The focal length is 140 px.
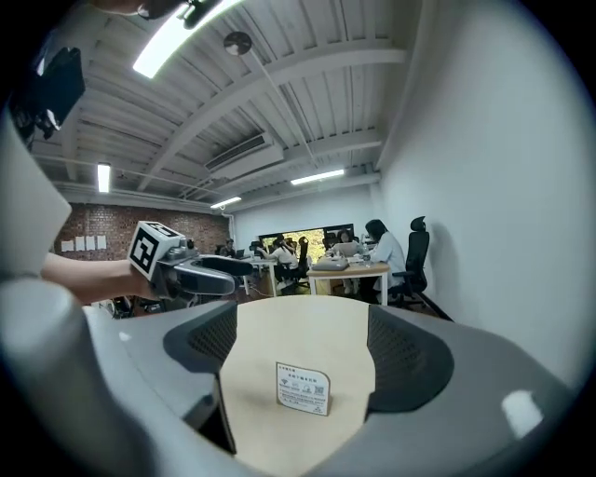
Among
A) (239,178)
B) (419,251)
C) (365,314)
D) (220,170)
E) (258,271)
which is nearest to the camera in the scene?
(365,314)

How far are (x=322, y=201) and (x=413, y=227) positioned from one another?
2.984 m

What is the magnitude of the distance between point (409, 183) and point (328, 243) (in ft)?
9.598

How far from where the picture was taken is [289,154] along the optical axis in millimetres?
2563

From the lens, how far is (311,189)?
146.38 inches

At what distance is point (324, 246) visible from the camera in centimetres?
443.0

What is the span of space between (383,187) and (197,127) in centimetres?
373.7

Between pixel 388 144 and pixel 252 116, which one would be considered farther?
pixel 388 144

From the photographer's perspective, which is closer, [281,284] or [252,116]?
[252,116]

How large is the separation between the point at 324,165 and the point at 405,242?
2.611 meters

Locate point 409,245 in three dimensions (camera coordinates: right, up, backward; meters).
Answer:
(1.419, -0.111, -1.571)

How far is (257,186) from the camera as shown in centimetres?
429.7

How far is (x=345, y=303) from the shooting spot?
66.7cm

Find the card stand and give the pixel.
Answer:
(303, 388)

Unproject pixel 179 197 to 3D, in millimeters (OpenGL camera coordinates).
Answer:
(-3523, 1137, -3291)

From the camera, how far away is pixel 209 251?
4.423 metres

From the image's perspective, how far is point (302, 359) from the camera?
343 millimetres

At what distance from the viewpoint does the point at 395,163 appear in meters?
2.024
